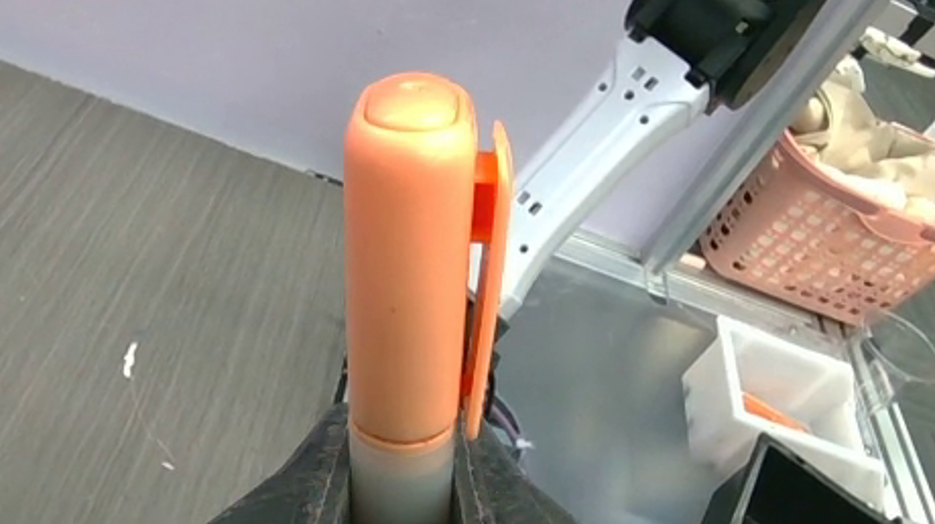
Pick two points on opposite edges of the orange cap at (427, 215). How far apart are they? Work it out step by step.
Actual span ~ 4.5 cm
Edge pixels: (427, 74), (427, 439)
Span in pixels = 439 - 74 = 365 px
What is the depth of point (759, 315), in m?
0.891
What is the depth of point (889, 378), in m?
0.850
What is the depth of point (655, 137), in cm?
49.3
